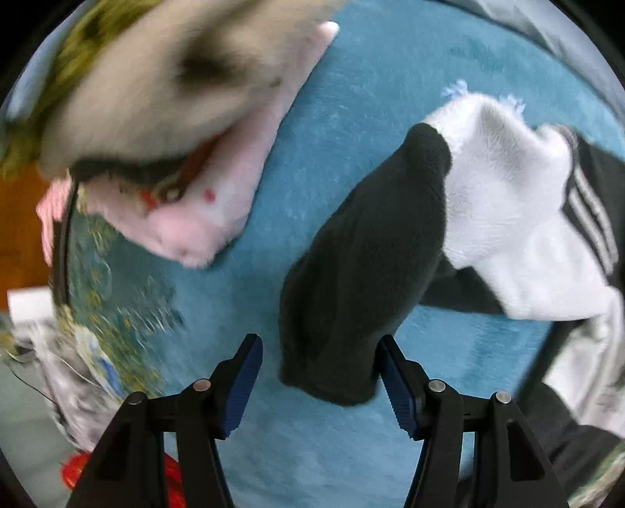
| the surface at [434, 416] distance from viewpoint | 57 millimetres |
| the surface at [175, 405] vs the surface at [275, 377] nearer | the surface at [175, 405] |
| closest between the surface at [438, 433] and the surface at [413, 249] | the surface at [438, 433] |
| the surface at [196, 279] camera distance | 188 millimetres |
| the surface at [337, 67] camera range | 158 millimetres |
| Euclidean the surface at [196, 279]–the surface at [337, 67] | 224 millimetres |
